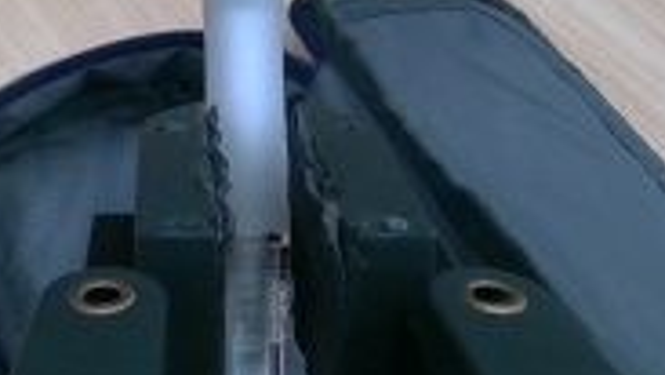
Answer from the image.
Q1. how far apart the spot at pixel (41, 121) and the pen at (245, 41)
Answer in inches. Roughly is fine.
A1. 5

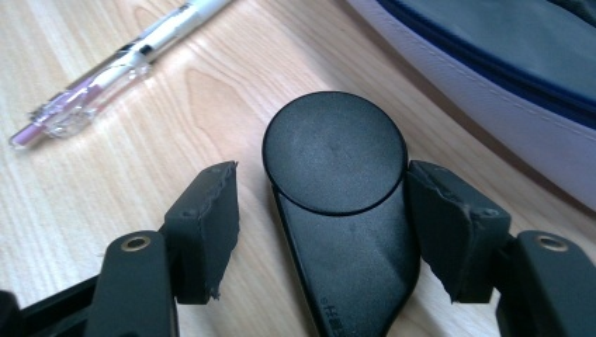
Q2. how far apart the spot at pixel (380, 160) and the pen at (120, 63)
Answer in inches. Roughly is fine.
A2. 5

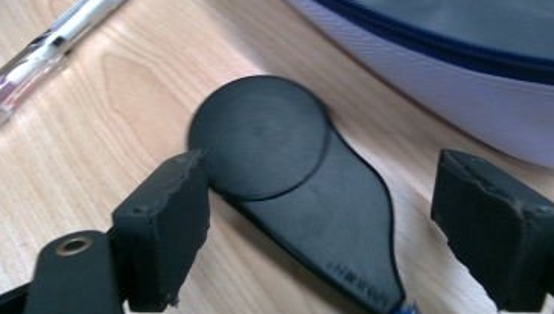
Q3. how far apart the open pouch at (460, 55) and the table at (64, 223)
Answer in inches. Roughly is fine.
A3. 6

